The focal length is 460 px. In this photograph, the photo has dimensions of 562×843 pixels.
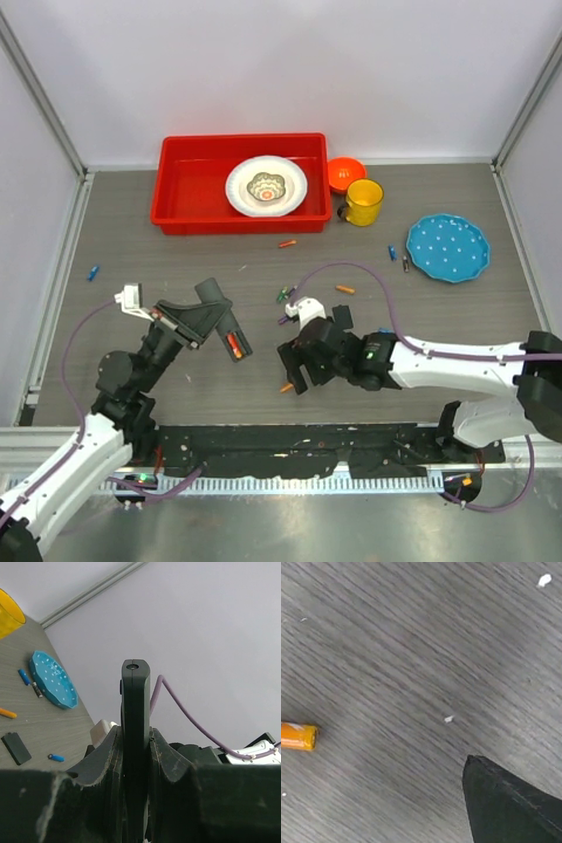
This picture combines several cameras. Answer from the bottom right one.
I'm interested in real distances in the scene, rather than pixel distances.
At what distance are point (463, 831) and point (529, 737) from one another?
4.8cm

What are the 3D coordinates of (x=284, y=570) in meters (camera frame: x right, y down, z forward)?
(-0.053, -0.051, 0.173)

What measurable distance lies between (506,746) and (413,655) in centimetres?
5.1

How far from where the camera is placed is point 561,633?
0.584 feet

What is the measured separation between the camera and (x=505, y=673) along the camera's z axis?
18.1 cm

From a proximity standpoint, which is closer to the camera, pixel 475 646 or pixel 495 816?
pixel 495 816

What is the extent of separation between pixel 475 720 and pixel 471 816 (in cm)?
4.8

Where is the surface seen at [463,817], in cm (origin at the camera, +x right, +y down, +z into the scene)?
(1.7, 4.7, 19.2)

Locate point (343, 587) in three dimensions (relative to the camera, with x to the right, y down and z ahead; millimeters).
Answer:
(-30, -44, 175)

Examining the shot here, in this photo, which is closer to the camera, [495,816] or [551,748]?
[495,816]

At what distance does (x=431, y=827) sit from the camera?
19.3 cm

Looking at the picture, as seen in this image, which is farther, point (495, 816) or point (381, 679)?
point (381, 679)

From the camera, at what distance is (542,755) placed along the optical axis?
18.7 cm

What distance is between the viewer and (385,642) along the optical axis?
0.179 meters

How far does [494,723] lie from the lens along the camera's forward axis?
0.185 m

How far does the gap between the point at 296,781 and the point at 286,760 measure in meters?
0.010

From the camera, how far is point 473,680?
0.595ft

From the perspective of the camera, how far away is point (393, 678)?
0.595ft

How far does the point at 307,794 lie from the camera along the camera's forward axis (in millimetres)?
191

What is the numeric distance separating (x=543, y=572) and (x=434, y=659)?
0.050 metres

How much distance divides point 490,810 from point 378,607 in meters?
0.089
